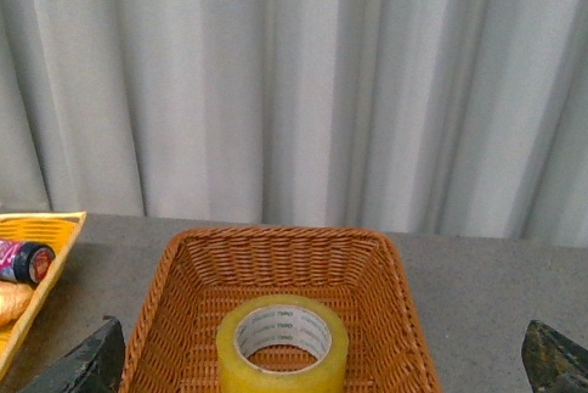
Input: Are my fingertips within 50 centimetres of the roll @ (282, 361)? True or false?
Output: True.
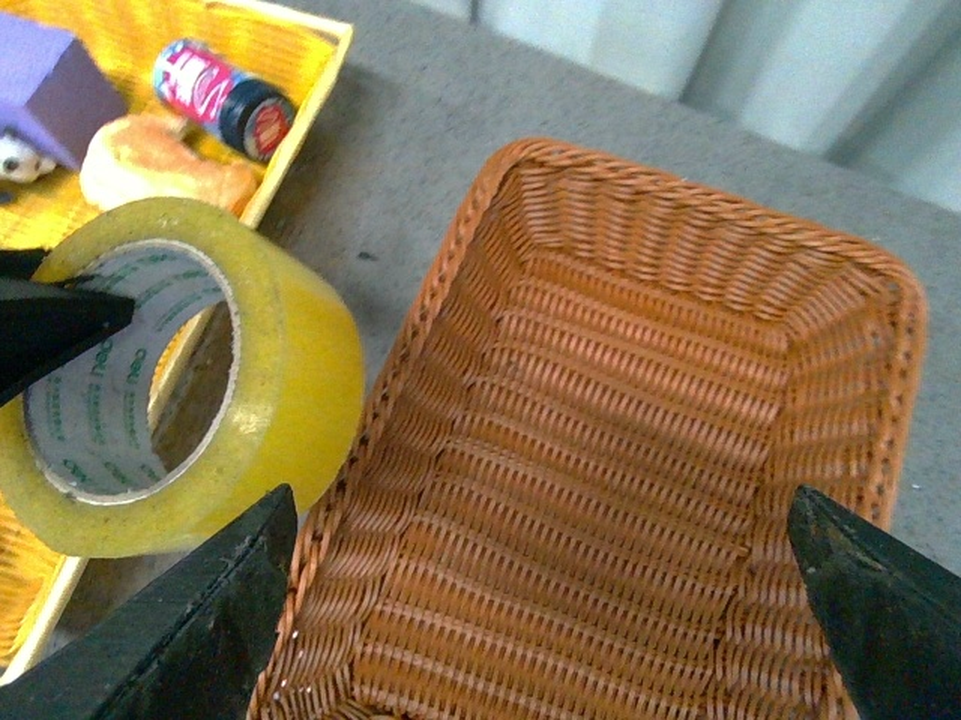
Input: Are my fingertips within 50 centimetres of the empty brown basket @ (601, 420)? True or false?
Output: True.
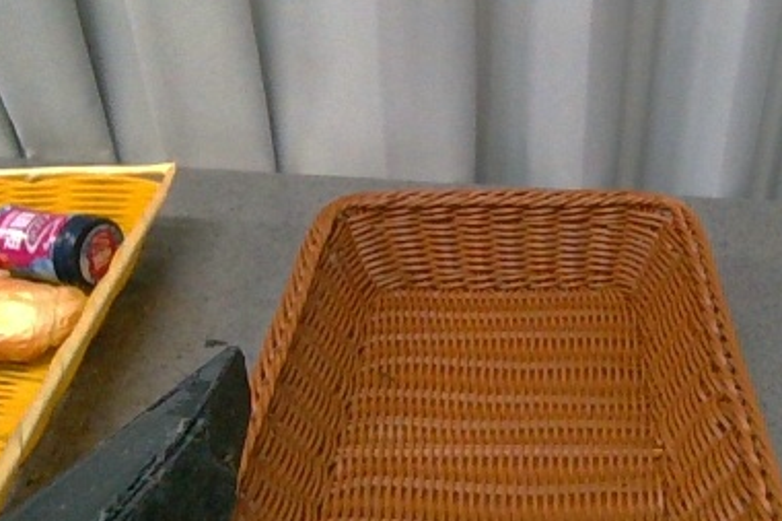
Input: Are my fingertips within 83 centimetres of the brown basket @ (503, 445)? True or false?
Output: True.
